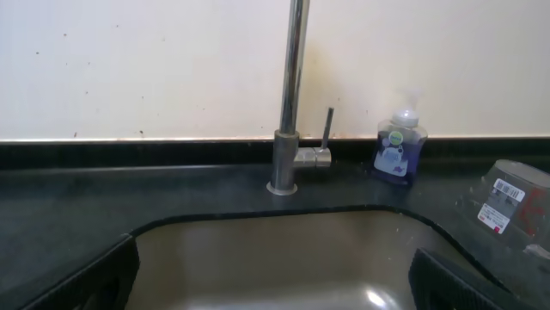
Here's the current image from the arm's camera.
**Question:** Determine if the faucet is positioned left of the end effector.
**Answer:** No

**Question:** distance gripper fingertips→the soap bottle? I need it in millimetres. Digits only.
**Answer:** 409

**Question:** find the forward offset of the faucet from the fingertips along the gripper's axis
I need it in millimetres. Digits only.
**Answer:** 284

